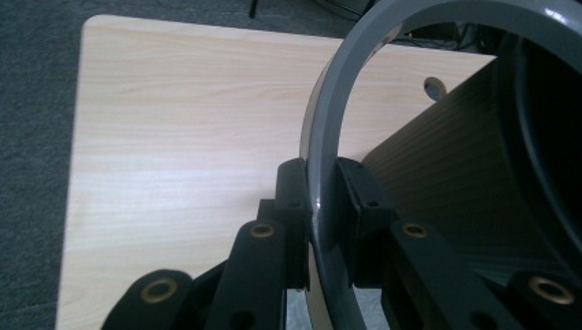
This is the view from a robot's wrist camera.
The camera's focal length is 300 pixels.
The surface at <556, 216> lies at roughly 168 millimeters from the camera.
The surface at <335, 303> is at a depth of 85 millimeters.
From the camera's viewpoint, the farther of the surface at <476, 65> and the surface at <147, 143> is the surface at <476, 65>.
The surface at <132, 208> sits 348 millimeters from the camera.
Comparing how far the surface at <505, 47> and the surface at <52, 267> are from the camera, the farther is the surface at <52, 267>.
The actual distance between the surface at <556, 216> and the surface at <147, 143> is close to 393 millimeters.
